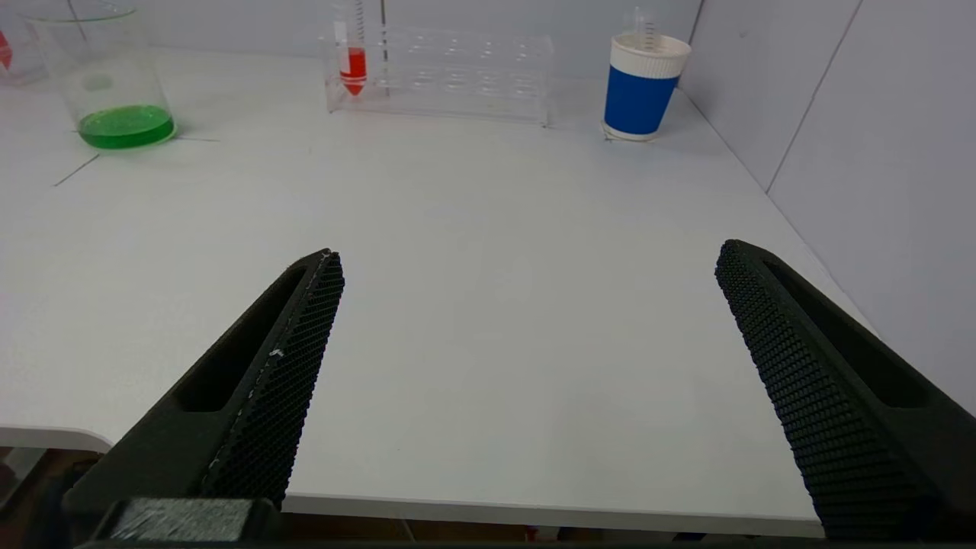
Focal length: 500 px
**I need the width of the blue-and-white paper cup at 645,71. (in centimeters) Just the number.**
6

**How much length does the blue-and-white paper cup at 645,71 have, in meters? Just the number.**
0.09

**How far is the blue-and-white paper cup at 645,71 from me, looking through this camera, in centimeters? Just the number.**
47

